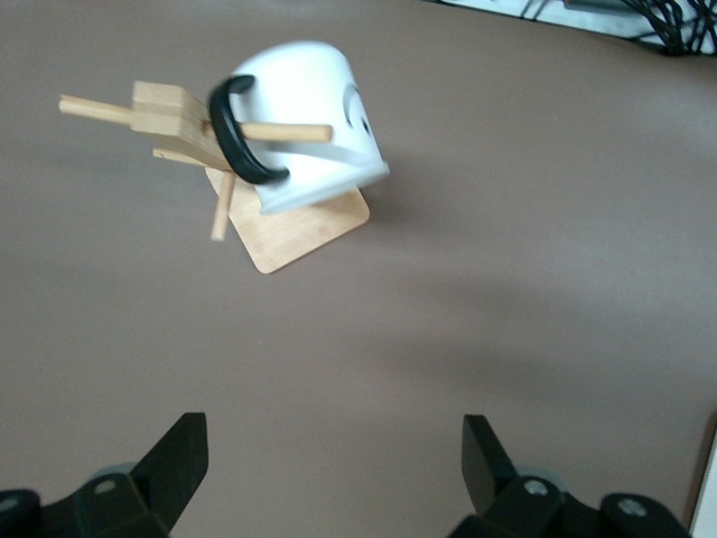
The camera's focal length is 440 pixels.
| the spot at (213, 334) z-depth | 57.1 cm. |
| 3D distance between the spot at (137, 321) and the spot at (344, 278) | 28.2 cm. |
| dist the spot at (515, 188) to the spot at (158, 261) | 47.1 cm. |
